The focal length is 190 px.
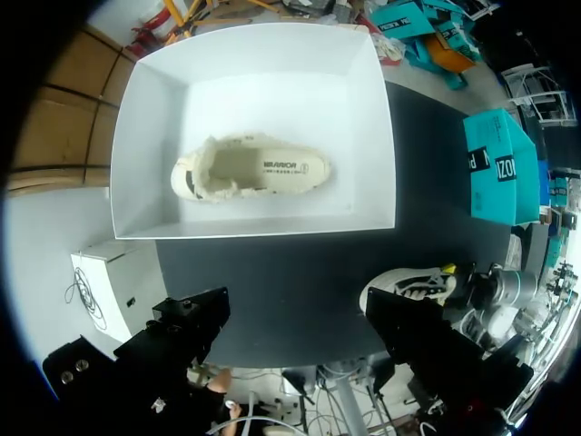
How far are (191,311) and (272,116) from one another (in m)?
0.332

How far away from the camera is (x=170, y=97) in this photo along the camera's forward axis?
0.281 m

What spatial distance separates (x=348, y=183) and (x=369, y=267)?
0.560ft

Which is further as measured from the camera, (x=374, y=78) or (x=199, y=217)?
(x=199, y=217)

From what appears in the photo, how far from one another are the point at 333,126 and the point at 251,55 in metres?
0.207

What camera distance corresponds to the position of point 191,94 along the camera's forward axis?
0.299 meters

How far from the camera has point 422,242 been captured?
13.89 inches

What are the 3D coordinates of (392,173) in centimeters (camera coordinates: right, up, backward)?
(13.2, 5.6, -21.9)

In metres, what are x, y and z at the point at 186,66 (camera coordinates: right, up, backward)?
(-0.196, 0.285, -0.239)

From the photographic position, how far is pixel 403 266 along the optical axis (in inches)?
13.87

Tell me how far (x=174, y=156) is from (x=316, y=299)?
389mm

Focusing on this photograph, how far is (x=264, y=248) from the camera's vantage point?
346 mm

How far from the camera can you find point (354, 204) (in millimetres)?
334

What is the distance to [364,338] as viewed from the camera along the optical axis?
0.348 m

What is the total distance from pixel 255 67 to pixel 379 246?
431mm

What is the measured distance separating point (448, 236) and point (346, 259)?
28.9cm

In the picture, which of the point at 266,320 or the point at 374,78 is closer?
the point at 374,78

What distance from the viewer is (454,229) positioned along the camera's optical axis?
0.357 m

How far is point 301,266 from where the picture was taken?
1.145 ft

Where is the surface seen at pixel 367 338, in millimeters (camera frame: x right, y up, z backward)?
(175, -276, -348)

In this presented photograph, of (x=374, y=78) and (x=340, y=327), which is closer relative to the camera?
(x=374, y=78)
